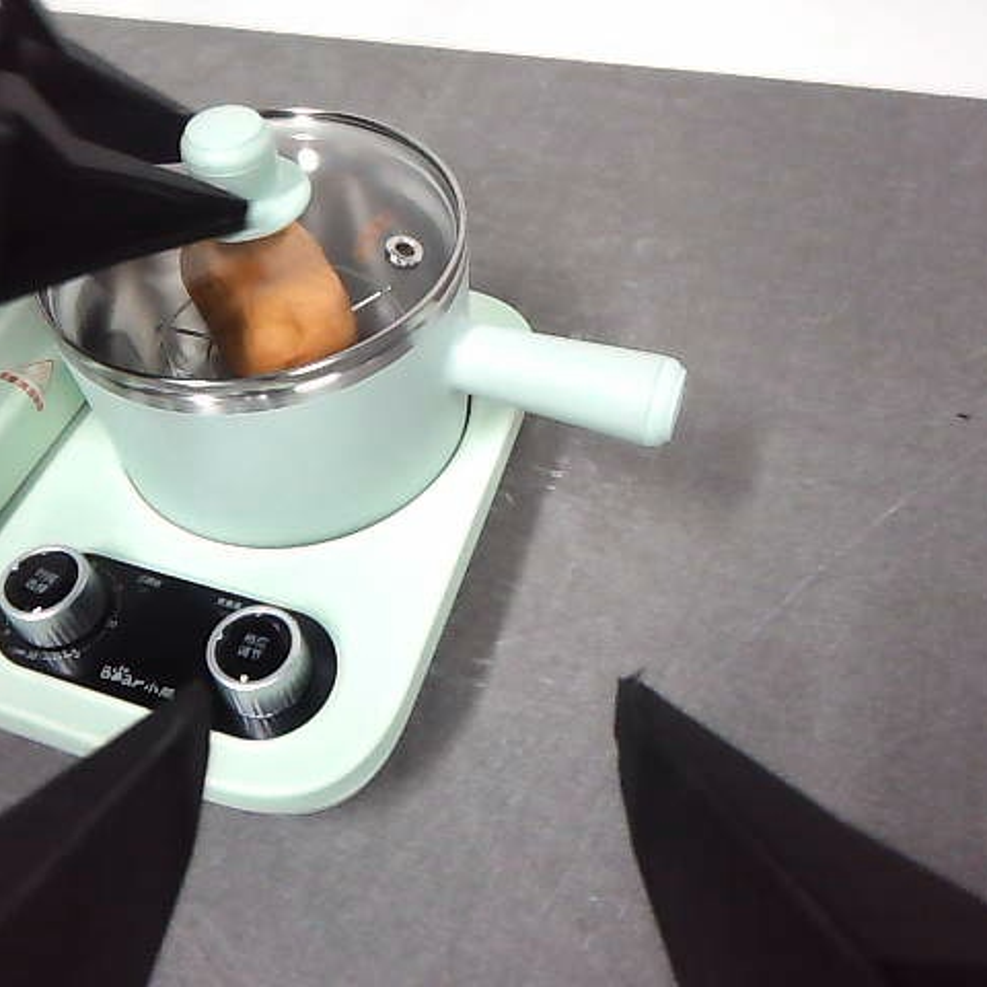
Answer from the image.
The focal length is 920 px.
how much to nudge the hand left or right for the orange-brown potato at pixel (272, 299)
left 4.9 cm
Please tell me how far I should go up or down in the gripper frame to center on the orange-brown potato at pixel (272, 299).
up 1.6 cm
